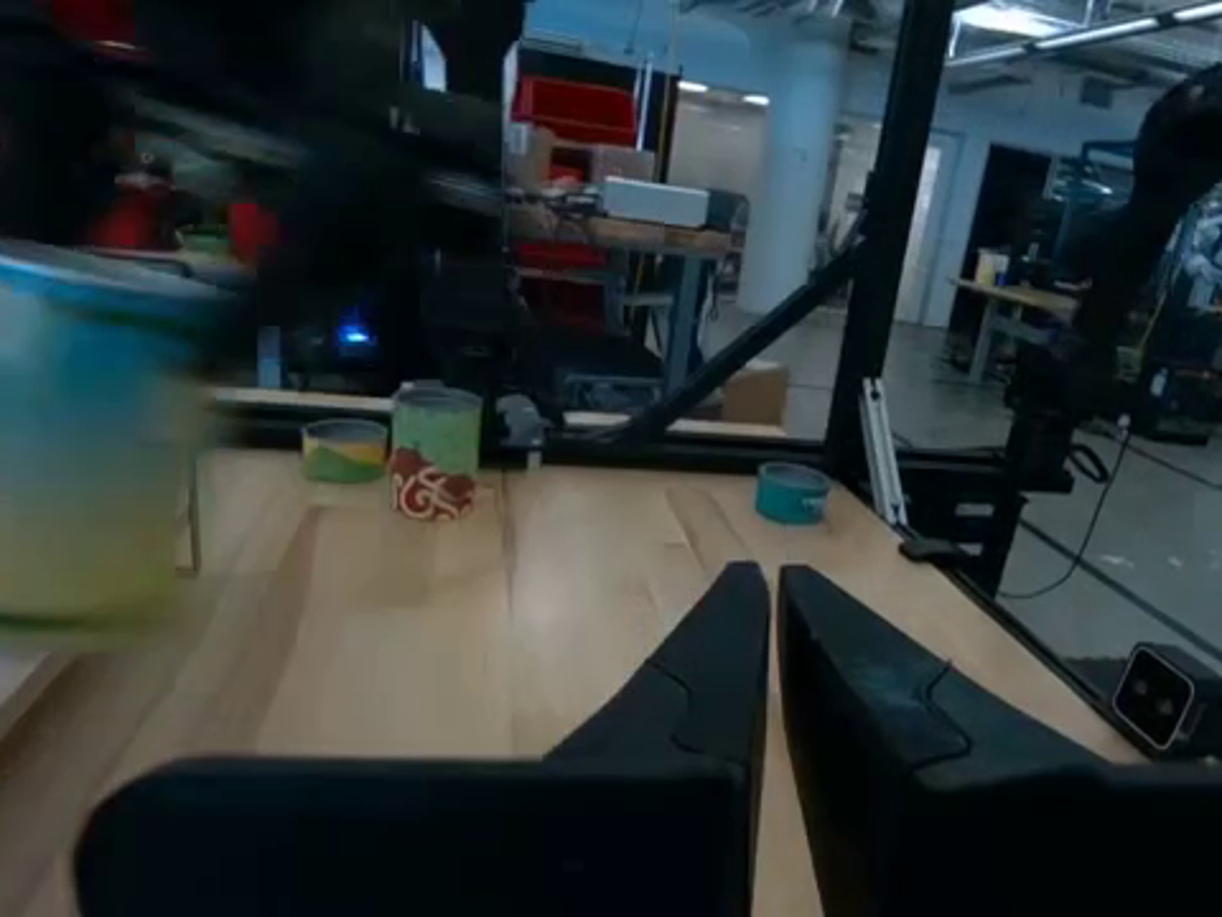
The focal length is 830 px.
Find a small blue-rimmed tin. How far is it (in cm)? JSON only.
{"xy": [787, 492], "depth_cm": 72.0}
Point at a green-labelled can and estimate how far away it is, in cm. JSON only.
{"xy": [431, 452], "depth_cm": 60.2}
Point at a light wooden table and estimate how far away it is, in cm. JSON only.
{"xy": [556, 599], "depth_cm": 51.1}
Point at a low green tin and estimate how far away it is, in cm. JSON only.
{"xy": [344, 452], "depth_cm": 65.0}
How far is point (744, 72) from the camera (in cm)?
464.1
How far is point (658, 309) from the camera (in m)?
2.897
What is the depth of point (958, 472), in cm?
89.2
